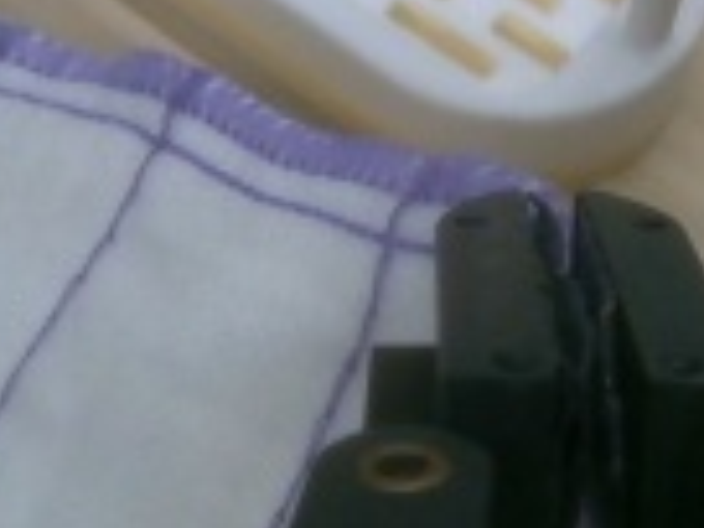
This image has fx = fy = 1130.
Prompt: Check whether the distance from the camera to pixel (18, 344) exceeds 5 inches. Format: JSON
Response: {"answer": true}

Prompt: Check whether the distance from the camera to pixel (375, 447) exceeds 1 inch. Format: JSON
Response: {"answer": true}

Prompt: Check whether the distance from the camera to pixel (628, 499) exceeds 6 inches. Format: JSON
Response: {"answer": false}

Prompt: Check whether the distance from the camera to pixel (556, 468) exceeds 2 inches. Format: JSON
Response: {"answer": true}

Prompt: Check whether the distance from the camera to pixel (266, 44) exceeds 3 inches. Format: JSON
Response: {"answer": true}

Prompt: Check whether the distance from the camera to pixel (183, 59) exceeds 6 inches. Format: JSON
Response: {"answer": true}

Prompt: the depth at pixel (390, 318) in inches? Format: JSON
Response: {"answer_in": 7}

